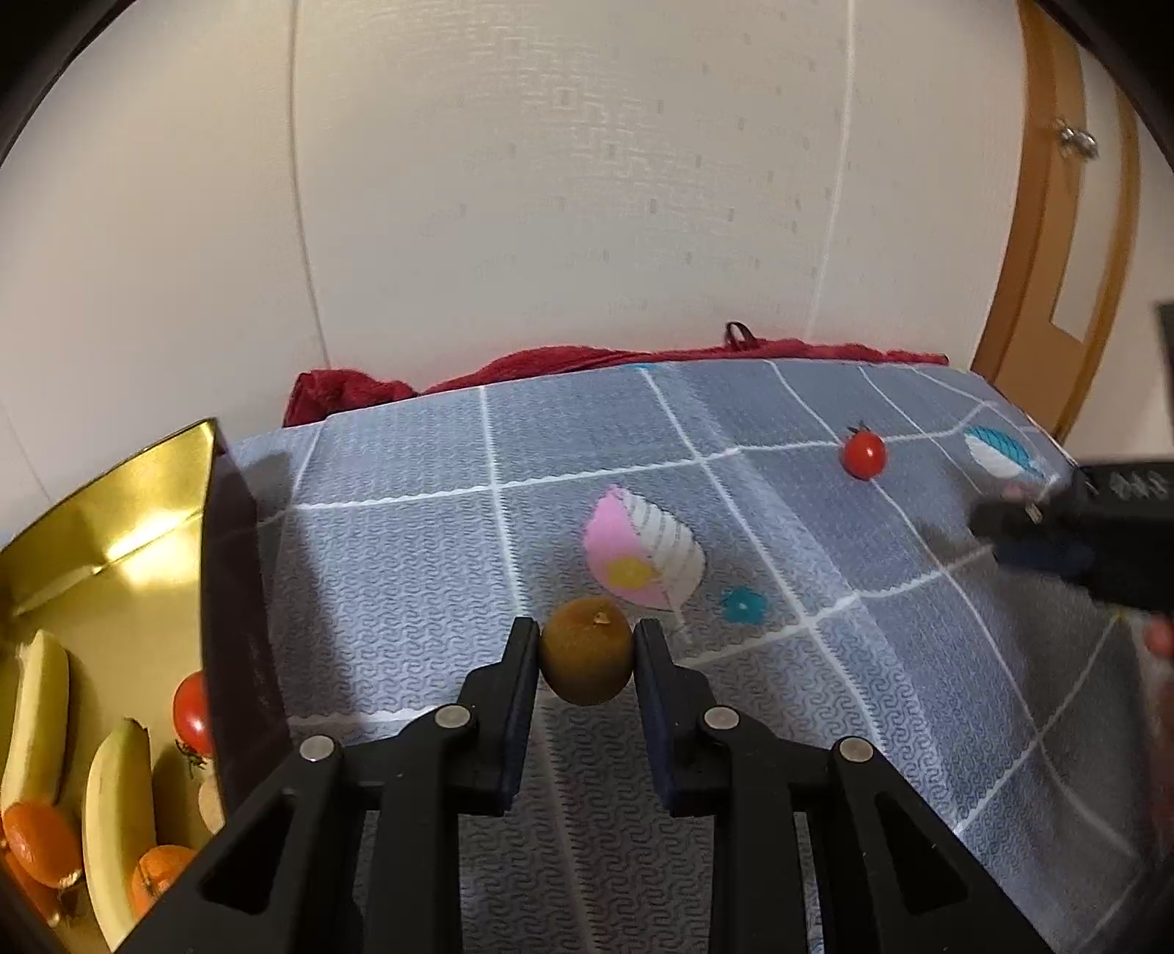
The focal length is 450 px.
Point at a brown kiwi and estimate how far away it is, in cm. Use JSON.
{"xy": [588, 650], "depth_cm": 10.8}
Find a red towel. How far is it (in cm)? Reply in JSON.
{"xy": [514, 371], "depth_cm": 28.9}
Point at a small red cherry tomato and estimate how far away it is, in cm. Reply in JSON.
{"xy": [864, 453], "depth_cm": 21.3}
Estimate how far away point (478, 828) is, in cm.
10.4
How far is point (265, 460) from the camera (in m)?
0.220
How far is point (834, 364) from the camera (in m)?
0.326
